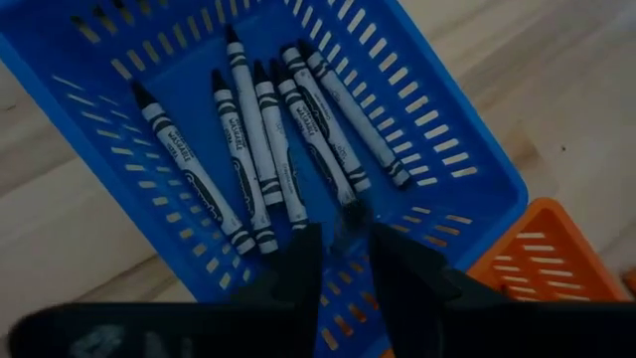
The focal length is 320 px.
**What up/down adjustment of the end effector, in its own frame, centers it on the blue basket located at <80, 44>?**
6.3 centimeters up

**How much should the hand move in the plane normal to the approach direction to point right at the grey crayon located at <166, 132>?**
7.8 centimeters to the left, then 2.8 centimeters up

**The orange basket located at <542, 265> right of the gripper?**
yes

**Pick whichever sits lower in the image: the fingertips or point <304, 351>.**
point <304, 351>

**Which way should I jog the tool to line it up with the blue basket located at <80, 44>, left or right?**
left

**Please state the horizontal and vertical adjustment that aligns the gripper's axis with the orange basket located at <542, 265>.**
9.1 centimeters to the right, then 3.0 centimeters down

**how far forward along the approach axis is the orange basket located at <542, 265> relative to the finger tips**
roughly 2.8 centimeters

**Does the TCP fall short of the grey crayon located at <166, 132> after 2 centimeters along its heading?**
yes

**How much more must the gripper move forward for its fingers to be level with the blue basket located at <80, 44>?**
roughly 2.5 centimeters

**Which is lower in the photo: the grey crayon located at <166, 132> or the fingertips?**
the fingertips

